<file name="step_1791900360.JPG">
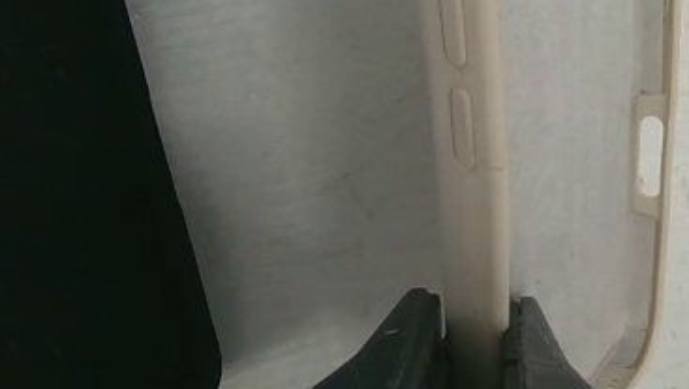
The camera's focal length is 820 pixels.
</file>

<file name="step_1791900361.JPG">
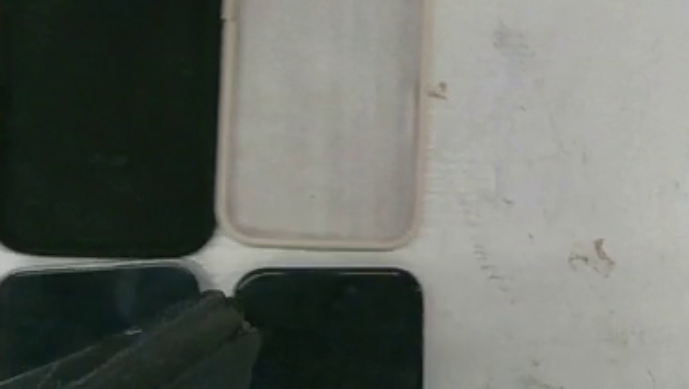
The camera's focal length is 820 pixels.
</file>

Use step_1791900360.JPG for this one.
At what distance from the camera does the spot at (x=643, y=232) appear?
18.5 centimeters

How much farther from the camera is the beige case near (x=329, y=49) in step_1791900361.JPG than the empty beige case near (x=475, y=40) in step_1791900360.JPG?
22.5 centimeters

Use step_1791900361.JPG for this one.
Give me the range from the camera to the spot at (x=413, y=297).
31.8 centimeters

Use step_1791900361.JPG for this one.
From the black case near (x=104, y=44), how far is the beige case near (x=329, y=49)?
8.1 centimeters

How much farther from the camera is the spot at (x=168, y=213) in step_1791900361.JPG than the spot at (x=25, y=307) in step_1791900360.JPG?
16.0 centimeters

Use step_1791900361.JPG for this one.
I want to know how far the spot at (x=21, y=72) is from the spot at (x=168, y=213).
7.0 centimeters

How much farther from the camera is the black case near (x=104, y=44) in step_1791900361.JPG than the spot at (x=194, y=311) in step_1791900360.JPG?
15.4 centimeters

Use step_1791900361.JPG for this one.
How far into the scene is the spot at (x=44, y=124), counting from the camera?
31.4 centimeters

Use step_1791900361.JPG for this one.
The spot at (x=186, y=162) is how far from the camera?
31.7 centimeters

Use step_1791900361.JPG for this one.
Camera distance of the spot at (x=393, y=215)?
32.5 centimeters

